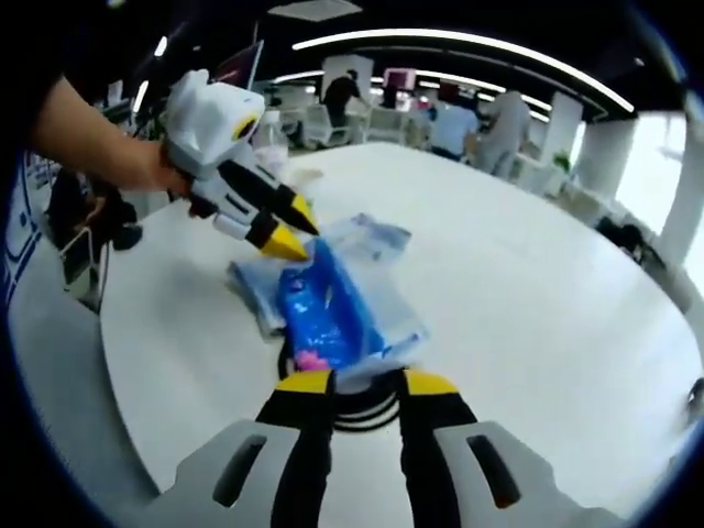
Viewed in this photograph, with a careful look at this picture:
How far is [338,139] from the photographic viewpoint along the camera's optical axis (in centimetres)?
268.2

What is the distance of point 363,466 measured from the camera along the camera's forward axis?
0.400 ft

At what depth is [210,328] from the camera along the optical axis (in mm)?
197

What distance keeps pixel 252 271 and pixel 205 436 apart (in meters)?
0.183

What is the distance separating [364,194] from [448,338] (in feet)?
1.151

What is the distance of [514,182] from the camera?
7.613 ft

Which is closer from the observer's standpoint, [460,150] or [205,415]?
[205,415]

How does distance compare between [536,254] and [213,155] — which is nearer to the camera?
[213,155]

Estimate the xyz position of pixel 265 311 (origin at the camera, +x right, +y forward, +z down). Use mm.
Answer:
(-89, 200, 40)

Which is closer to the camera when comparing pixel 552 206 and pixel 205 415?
pixel 205 415

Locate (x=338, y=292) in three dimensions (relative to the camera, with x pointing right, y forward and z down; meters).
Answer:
(-0.020, 0.191, 0.020)

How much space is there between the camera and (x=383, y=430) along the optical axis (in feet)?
0.479

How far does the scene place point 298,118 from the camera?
3.241m

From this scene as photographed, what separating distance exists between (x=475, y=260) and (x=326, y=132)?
2879 mm

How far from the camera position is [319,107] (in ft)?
8.060

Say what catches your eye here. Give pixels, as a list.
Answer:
- clear bottle [270,138]

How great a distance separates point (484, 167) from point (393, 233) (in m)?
2.484

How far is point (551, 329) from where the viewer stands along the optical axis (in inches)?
8.90
